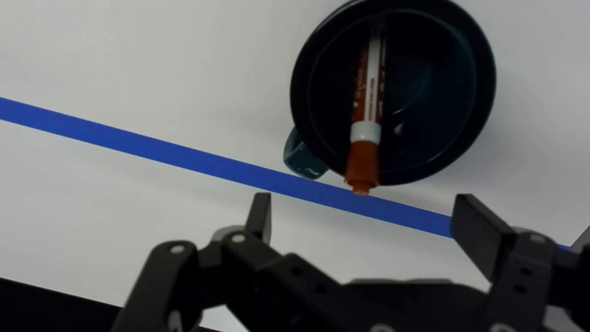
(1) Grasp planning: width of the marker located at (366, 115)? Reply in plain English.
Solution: roughly 1.7 cm
